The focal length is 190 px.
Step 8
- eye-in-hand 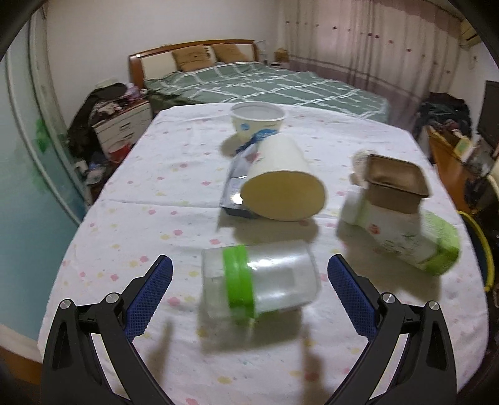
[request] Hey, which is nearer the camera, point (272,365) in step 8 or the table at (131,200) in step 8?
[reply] point (272,365) in step 8
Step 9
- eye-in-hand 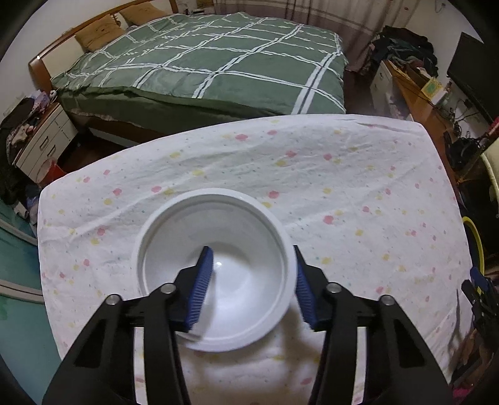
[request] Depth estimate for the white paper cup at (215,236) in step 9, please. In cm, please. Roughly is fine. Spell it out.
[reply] thirteen centimetres
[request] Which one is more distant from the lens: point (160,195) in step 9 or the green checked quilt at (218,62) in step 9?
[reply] the green checked quilt at (218,62) in step 9
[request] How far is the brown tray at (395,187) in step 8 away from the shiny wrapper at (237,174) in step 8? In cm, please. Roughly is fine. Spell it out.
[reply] sixteen centimetres
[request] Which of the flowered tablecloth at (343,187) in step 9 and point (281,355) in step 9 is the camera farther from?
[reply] the flowered tablecloth at (343,187) in step 9
